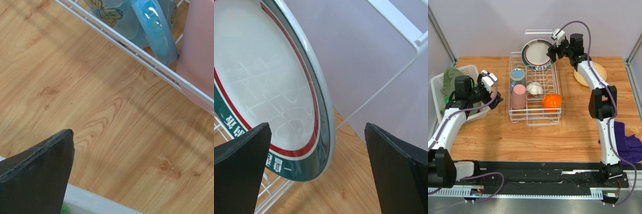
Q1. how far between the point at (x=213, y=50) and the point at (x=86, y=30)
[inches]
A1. 9.4

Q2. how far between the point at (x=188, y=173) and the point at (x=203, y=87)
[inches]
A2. 4.6

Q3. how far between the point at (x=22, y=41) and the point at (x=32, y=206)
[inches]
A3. 13.9

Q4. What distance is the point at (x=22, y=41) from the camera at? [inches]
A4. 16.7

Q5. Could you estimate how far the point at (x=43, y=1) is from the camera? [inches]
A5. 16.9

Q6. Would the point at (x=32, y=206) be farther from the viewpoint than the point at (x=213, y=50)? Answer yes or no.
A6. no

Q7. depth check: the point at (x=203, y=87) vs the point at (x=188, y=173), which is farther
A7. point at (x=188, y=173)

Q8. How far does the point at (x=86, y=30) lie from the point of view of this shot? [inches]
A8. 15.5

